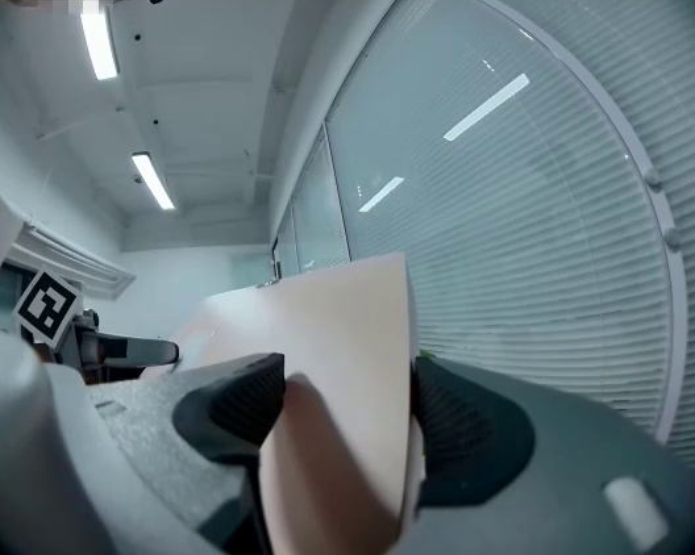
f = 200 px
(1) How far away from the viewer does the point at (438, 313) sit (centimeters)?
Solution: About 60.9 centimeters
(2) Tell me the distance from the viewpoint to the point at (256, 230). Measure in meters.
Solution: About 3.943 meters
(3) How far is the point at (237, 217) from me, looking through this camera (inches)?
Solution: About 150.8 inches
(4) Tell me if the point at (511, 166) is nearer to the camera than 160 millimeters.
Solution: Nope
